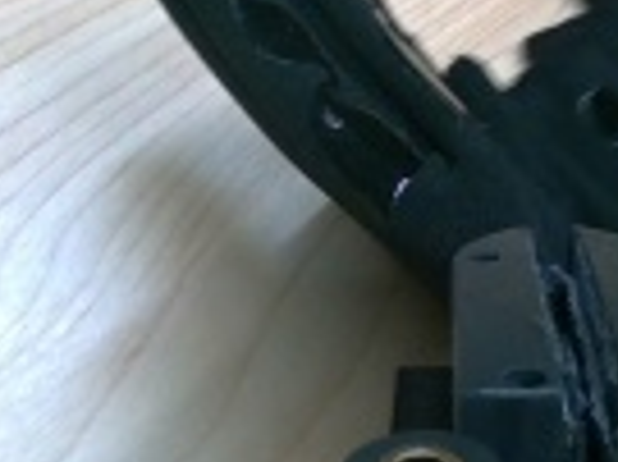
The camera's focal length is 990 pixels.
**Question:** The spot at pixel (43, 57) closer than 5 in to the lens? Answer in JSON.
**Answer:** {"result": false}

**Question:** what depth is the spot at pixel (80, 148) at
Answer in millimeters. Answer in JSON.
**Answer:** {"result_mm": 187}

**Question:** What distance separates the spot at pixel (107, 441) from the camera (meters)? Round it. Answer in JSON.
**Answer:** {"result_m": 0.16}

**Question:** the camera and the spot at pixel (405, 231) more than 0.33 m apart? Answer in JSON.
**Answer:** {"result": false}

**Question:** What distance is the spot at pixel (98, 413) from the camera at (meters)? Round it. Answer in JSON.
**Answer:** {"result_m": 0.16}

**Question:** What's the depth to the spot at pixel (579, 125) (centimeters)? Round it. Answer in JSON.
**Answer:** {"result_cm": 21}

